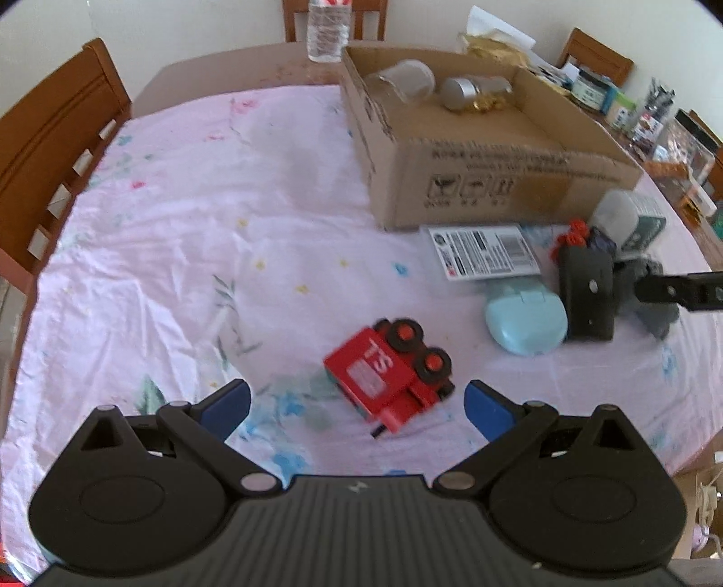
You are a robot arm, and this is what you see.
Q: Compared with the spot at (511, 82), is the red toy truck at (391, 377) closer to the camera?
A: Yes
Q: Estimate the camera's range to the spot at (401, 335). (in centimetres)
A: Its depth is about 16.2 cm.
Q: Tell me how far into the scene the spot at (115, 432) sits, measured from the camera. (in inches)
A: 2.8 in from the camera.
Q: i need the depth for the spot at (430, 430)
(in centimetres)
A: Roughly 16.5 cm.
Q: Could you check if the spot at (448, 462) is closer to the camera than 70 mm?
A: No
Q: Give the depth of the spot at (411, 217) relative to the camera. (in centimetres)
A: I'd estimate 22.3 cm.
